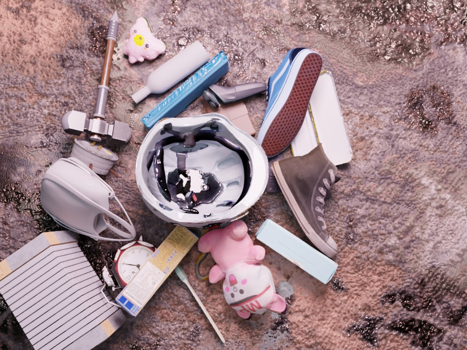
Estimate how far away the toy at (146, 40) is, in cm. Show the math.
Opposite edges: (137, 18), (164, 52)
Physical size ≈ 10.0 cm
Size in the image = sqrt((164 - 137)^2 + (52 - 18)^2) = 43 px
Focal length ≈ 450 px
Depth = focal length * physical size / size in the image = 450 * 10.0 / 43 = 104.7 cm
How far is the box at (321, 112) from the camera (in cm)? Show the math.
Opposite edges: (322, 71), (346, 163)
Physical size ≈ 21.0 cm
Size in the image = sqrt((346 - 322)^2 + (163 - 71)^2) = 95 px
Depth = focal length * physical size / size in the image = 450 * 21.0 / 95 = 99.5 cm
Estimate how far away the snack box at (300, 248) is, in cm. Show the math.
Opposite edges: (259, 227), (333, 275)
Physical size ≈ 18.8 cm
Size in the image = sqrt((333 - 259)^2 + (275 - 227)^2) = 88 px
Depth = focal length * physical size / size in the image = 450 * 18.8 / 88 = 96.1 cm
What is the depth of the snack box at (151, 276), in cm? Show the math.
Opposite edges: (189, 230), (124, 309)
Physical size ≈ 21.5 cm
Size in the image = sqrt((189 - 124)^2 + (309 - 230)^2) = 102 px
Depth = focal length * physical size / size in the image = 450 * 21.5 / 102 = 94.9 cm
